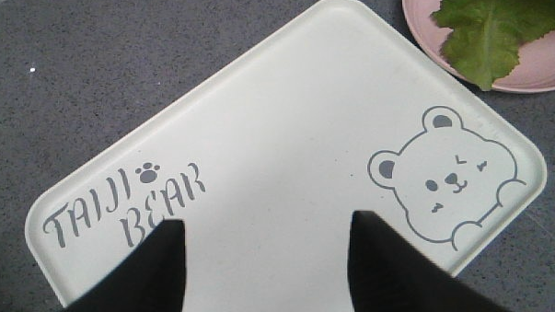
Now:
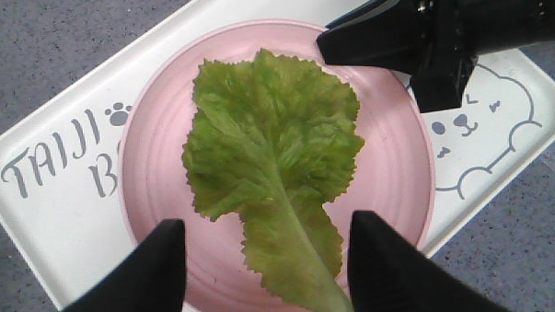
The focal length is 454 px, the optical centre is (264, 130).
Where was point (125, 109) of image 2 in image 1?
[153, 168]
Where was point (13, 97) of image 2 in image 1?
[56, 158]
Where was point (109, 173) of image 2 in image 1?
[137, 225]
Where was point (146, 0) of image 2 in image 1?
[174, 75]
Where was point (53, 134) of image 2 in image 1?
[90, 191]
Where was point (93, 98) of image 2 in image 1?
[126, 158]
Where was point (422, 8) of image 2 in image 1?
moved
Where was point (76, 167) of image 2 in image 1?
[109, 220]
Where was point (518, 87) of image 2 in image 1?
[502, 149]
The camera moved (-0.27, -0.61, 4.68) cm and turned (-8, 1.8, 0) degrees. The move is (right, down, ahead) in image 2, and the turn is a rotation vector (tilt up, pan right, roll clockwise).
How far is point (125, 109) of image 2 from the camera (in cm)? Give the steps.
Match in image 1: (153, 168)
Lens distortion: small
Corrected for the turn = (153, 168) rotated by (8, -1.8, 0) degrees = (138, 105)
Parallax in x = 138 - 125 = 13 px
Pixels from centre = 138 - 264 = -126 px
Depth = (focal length * move right - pixels from centre * move ahead) / parallax = (454 * (-0.27) - (-126) * 4.68) / 13 = (-122.58 - (-589.68)) / 13 = 467.1 / 13 = 35.9 cm
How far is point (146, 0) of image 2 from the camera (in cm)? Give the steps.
Match in image 1: (174, 75)
Lens distortion: small
Corrected for the turn = (174, 75) rotated by (8, -1.8, 0) degrees = (156, 9)
Parallax in x = 156 - 146 = 10 px
Pixels from centre = 156 - 264 = -108 px
Depth = (focal length * move right - pixels from centre * move ahead) / parallax = (454 * (-0.27) - (-108) * 4.68) / 10 = (-122.58 - (-505.44)) / 10 = 382.86 / 10 = 38.3 cm
